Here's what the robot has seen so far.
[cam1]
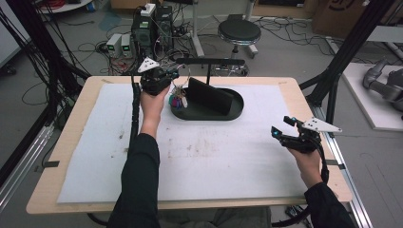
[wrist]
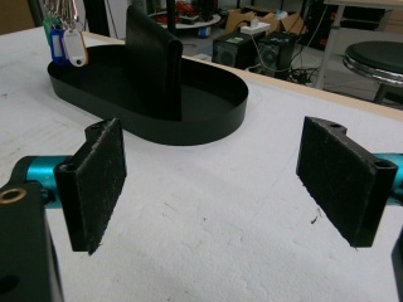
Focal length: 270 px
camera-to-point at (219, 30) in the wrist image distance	318.9 centimetres
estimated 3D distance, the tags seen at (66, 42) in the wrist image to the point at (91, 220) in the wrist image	33.3 centimetres
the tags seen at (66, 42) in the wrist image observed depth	33.8 centimetres
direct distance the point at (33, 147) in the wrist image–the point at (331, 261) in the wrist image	28.4 centimetres
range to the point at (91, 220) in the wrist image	8.0 centimetres
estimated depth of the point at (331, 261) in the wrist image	18.7 centimetres
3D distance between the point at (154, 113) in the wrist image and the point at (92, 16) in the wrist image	128.8 centimetres
